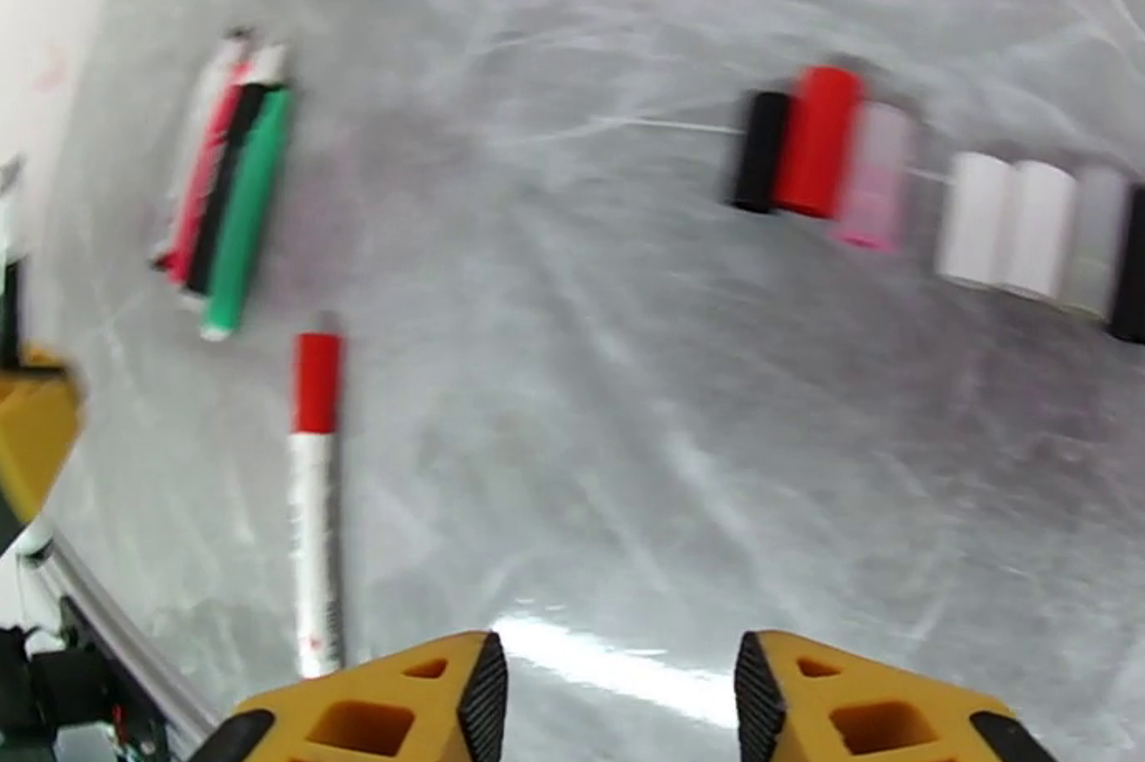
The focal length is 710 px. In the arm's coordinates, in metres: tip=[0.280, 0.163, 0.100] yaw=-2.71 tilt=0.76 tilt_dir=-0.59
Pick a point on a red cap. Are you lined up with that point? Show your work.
Red cap: pixel (315, 350)
Spot straight below the gripper: (786, 547)
Error right in the image ~ -0.168 m
Error up in the image ~ 0.059 m
Image right, in the arm's axes = (cos(yaw), sin(yaw)) = (cos(-2.71), sin(-2.71)) = (-0.908, -0.418)
Image up, in the arm's axes = (-sin(yaw), cos(yaw)) = (0.418, -0.908)
Move = error right * image right + error up * image up = -0.168 * (-0.908, -0.418) + 0.059 * (0.418, -0.908) = (0.177, 0.017) m
New position = tip + move = (0.280, 0.163) + (0.177, 0.017) = (0.457, 0.180) m
Length of the move = sqrt(0.177**2 + 0.017**2) = 0.178 m
Lined up (within 0.02 m)? 0.178 >= 0.02, so no
